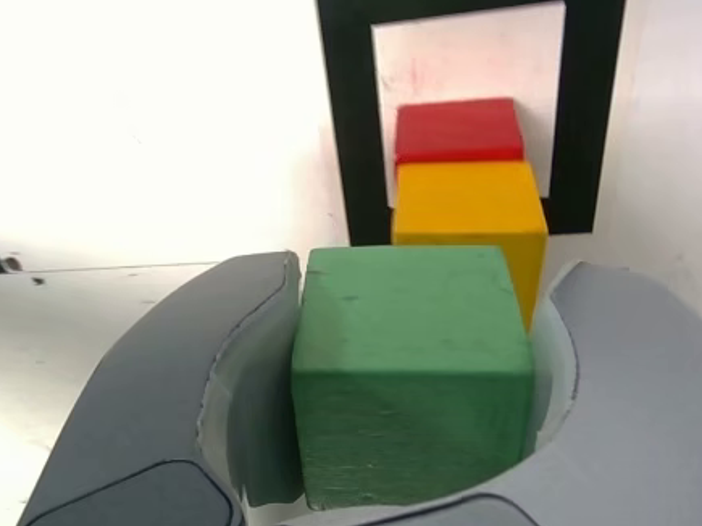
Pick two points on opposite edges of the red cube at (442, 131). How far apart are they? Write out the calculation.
Physical size ≈ 3.9 cm
Opposite edges: (396, 133), (520, 128)
Size in pixels = sqrt((520 - 396)^2 + (133 - 128)^2) = 124 px
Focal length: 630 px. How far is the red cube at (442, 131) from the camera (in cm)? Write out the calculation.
Distance from the camera = focal length * physical size / size in pixels = 630 * 3.9 / 124 = 19.8 cm
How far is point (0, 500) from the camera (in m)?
0.45
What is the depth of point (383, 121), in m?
0.23
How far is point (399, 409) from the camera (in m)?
0.10
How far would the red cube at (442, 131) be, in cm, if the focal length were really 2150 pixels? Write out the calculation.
Distance from the camera = focal length * physical size / size in pixels = 2150 * 3.9 / 124 = 67.6 cm
